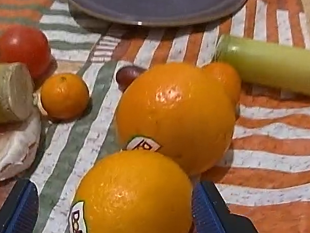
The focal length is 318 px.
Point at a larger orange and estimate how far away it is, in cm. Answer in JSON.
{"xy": [176, 115], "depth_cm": 15.3}
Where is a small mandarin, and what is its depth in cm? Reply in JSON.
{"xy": [65, 96], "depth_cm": 21.0}
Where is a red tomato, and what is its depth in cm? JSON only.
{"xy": [22, 49], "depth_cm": 23.3}
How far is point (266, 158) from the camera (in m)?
0.179
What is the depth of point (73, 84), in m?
0.213
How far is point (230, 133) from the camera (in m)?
0.165
